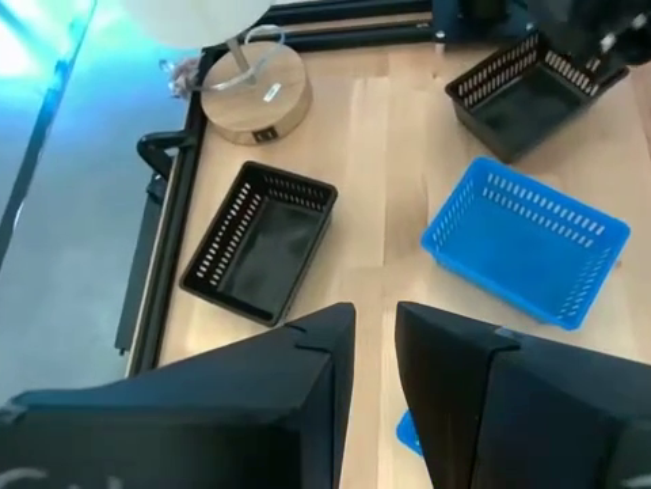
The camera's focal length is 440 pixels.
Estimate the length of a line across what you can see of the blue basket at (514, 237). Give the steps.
Physical size: about 15.4 cm
Edges: (448, 199), (601, 282)
Apparent size = sqrt((601 - 448)^2 + (282 - 199)^2) = 174 px
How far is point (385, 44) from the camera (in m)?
0.59
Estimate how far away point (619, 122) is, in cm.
49.1
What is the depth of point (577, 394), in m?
0.04
